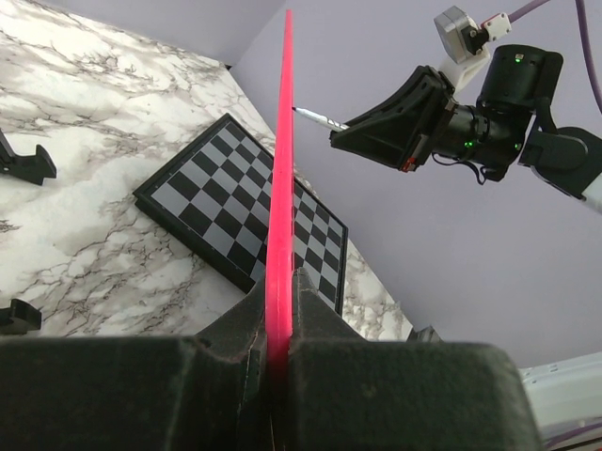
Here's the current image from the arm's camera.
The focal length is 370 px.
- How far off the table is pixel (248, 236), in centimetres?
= 2.1
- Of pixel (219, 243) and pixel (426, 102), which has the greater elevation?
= pixel (426, 102)
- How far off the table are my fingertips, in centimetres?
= 21.6
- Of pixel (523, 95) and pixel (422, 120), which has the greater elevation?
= pixel (523, 95)
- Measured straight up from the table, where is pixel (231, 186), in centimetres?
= 2.1
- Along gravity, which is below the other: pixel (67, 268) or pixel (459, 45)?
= pixel (67, 268)
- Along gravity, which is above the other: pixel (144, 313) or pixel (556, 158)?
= pixel (556, 158)
